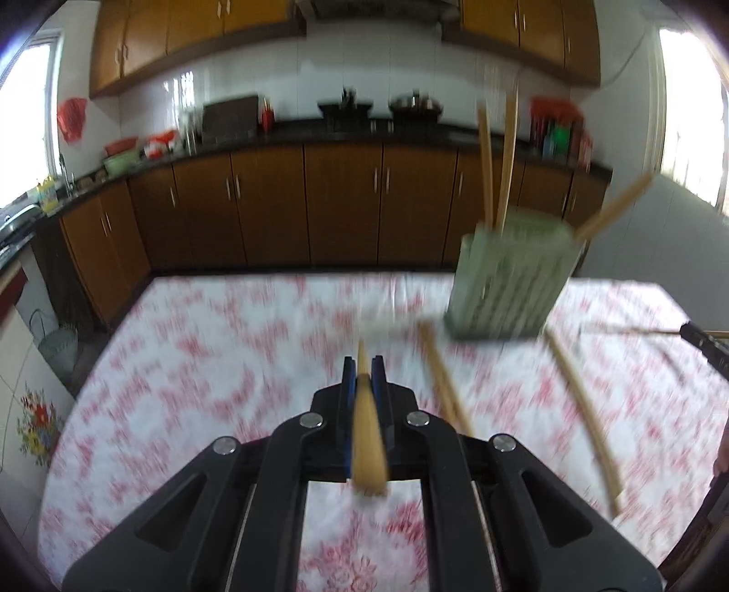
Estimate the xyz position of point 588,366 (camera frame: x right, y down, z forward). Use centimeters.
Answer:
(29.5, 9.1, 27.0)

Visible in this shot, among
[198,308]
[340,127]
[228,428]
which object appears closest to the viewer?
[228,428]

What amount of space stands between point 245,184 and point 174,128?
1082 millimetres

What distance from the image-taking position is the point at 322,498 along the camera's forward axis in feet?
0.561

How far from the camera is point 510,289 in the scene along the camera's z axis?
263mm

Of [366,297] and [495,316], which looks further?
[366,297]

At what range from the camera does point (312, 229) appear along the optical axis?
4.698ft

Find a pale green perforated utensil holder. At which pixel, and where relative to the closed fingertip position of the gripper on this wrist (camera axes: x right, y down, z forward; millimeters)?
(508, 284), offset (149, -48, 128)

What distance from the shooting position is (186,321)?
321mm

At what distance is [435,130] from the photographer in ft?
4.952

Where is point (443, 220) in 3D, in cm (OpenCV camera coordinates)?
(43.5, -41.1, 142.6)

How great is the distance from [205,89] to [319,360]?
2119 mm

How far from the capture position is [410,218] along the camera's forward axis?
1.415 m

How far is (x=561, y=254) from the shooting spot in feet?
0.759

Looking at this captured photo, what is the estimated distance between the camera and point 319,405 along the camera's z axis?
0.088 m

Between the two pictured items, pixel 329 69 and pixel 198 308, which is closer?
pixel 198 308

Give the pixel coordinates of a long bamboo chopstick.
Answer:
(367,423)

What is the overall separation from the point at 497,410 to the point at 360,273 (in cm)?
138.3

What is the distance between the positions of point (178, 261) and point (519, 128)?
2.535 m
